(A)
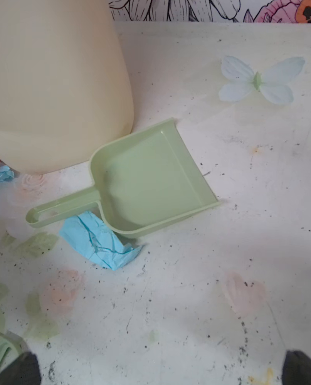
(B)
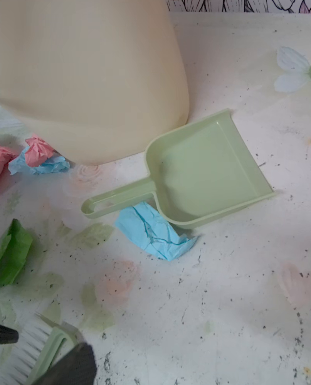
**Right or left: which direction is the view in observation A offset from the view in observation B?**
right

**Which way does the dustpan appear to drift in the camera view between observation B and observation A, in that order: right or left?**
left

